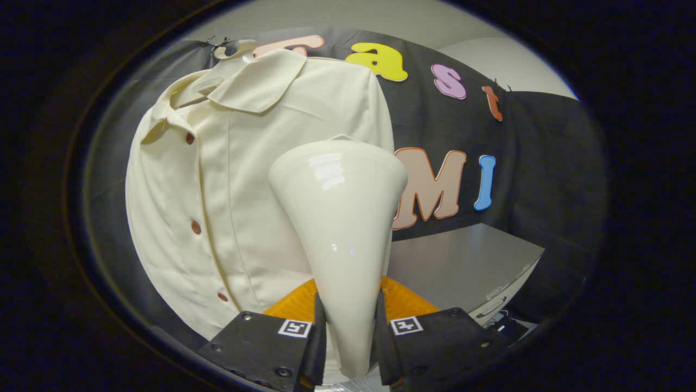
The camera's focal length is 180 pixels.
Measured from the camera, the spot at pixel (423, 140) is 0.531 m away.
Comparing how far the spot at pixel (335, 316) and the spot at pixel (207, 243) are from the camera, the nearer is the spot at pixel (335, 316).
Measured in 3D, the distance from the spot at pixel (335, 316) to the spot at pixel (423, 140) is 0.598 m.
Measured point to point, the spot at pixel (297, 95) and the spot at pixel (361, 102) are 0.062 m apart.
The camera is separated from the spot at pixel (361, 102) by 0.146 m.
